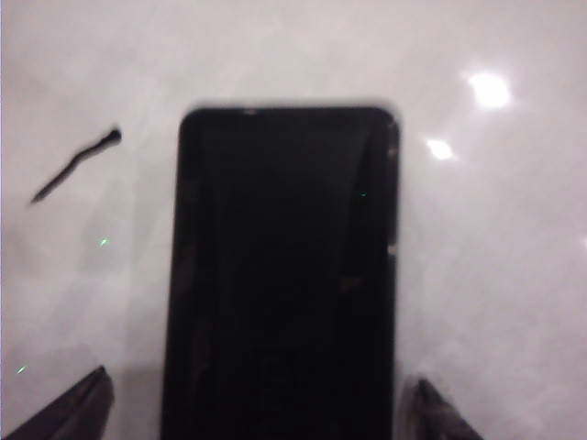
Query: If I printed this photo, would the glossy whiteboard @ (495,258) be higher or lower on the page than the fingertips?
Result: higher
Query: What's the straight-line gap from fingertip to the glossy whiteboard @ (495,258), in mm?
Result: ~66mm
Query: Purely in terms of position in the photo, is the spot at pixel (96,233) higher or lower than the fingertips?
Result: higher
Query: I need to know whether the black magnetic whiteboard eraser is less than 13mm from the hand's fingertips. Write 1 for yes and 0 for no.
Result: 0
